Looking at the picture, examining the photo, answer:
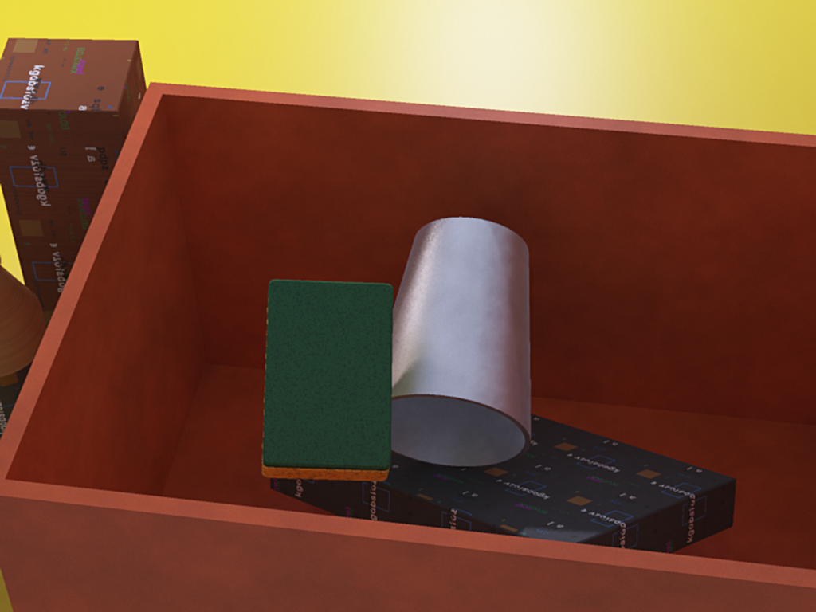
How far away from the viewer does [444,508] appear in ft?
3.408

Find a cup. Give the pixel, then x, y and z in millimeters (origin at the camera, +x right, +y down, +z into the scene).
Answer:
(462, 347), at (28, 21, 1032)

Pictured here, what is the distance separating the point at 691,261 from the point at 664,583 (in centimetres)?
30.2

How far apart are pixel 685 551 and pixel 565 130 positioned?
25.4cm

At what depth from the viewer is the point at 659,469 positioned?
109.6 cm

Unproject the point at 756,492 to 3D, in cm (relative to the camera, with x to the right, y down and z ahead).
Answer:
(20.3, 10.9, 119.0)

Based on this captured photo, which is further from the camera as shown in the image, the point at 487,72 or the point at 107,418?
the point at 487,72

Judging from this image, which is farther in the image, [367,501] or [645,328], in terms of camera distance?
[645,328]

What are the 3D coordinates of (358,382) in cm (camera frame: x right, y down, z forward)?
(-2.4, 3.7, 100.2)

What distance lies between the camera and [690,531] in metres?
1.065

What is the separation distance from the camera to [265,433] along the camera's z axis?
99.0 centimetres

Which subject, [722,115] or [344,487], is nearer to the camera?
[344,487]

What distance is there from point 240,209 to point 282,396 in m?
0.213

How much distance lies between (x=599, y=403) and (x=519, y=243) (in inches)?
7.56

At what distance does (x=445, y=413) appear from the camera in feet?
3.612

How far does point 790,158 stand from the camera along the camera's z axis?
1.084 metres

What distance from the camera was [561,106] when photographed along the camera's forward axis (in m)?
1.451

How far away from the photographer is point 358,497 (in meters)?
1.083
